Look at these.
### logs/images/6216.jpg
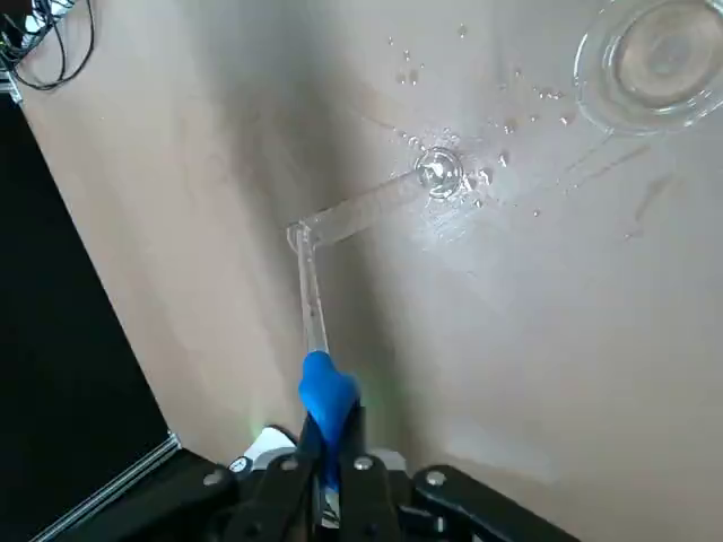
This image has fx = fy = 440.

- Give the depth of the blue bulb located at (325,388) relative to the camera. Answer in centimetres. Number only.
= 14.1
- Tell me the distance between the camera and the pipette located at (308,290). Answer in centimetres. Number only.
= 24.6
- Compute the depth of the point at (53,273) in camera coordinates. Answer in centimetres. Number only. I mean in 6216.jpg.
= 124.5
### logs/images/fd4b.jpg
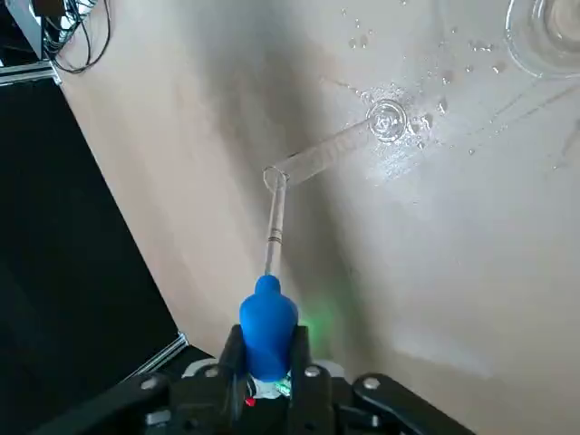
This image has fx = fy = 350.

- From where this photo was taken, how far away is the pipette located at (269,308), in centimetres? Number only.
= 14.1
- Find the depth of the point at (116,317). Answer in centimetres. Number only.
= 138.0
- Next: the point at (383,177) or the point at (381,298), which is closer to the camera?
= point at (383,177)
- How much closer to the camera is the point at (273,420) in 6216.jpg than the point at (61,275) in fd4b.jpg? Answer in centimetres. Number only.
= 24.3
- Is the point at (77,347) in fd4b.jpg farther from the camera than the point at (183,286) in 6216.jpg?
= yes
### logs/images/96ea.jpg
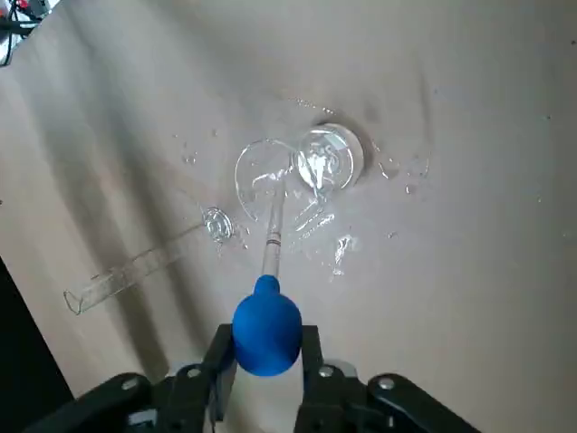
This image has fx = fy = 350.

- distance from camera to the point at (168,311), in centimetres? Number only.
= 75.8
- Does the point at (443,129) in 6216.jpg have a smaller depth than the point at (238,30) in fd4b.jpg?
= yes
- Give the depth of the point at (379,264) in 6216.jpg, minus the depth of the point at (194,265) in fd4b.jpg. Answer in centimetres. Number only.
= -51.7
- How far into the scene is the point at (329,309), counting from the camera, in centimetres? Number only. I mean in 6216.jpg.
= 73.7
